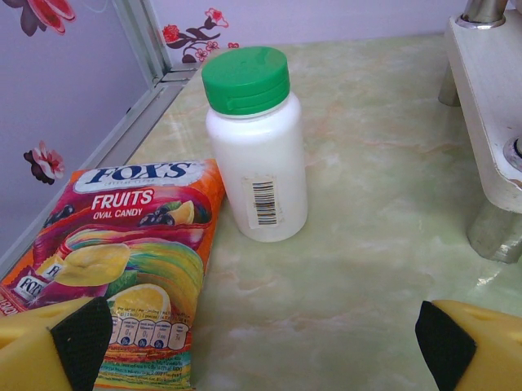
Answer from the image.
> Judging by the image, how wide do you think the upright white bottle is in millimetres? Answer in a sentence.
It's about 45 mm across.
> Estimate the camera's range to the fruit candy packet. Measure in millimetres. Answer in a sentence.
I'd say 171 mm.
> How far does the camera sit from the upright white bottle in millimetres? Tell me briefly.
Roughly 153 mm.
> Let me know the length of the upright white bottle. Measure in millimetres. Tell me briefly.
Around 110 mm long.
